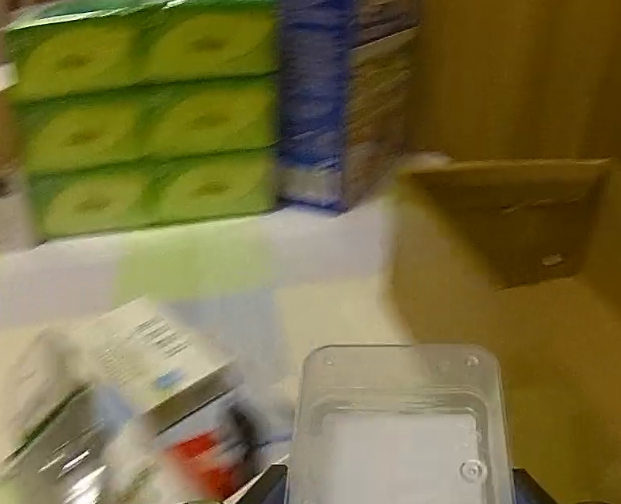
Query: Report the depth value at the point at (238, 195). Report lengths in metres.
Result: Its depth is about 0.644 metres.
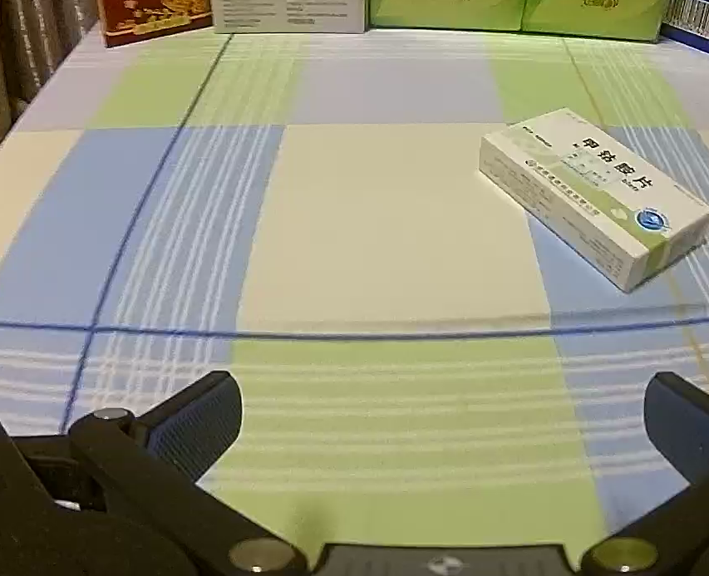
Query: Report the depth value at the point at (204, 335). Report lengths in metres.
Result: Its depth is about 0.279 metres.
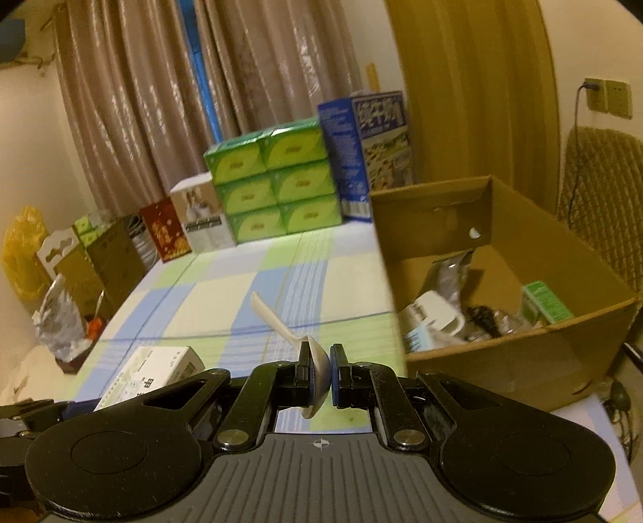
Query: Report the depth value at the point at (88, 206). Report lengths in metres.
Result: Its depth is about 1.611 metres.
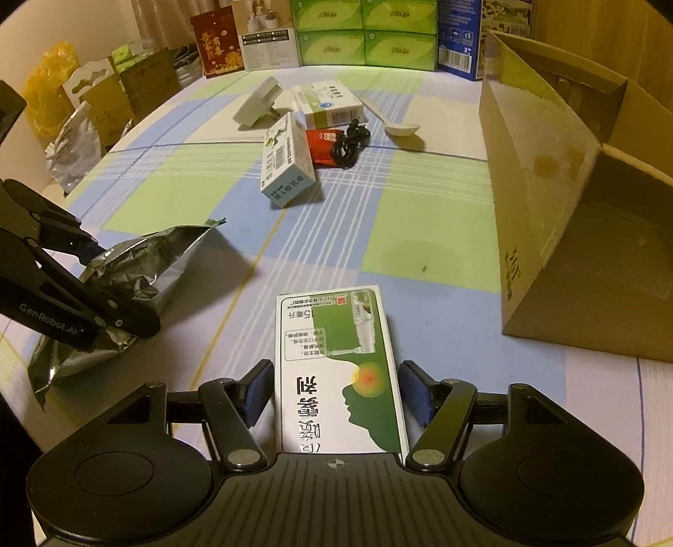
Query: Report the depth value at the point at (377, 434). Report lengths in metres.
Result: Its depth is about 0.107 metres.
